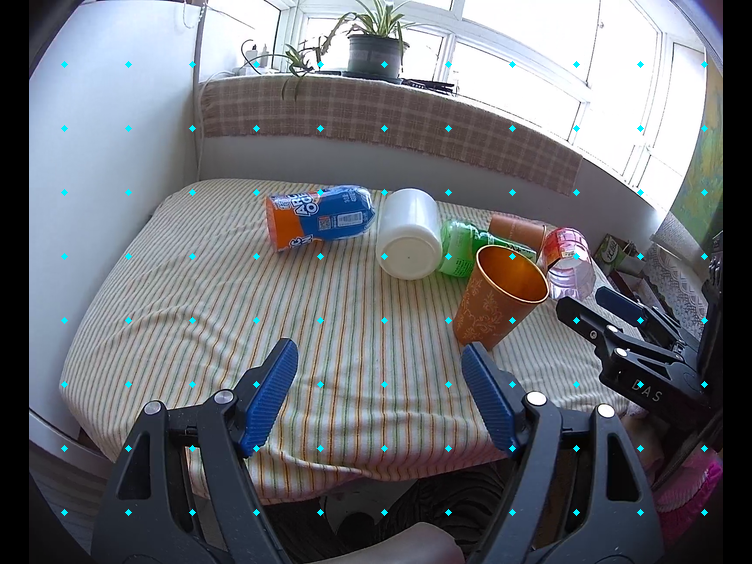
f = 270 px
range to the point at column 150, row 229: 280 millimetres
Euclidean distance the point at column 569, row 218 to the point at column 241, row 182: 810 millimetres
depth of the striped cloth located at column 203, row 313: 208 millimetres
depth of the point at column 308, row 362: 201 millimetres
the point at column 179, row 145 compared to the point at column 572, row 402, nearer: the point at column 572, row 402
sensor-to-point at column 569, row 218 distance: 606 millimetres
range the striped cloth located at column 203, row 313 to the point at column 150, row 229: 209 millimetres
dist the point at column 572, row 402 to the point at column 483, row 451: 114 millimetres
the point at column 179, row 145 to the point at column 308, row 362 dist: 517 millimetres
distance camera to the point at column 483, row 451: 169 millimetres
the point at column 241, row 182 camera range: 411 millimetres
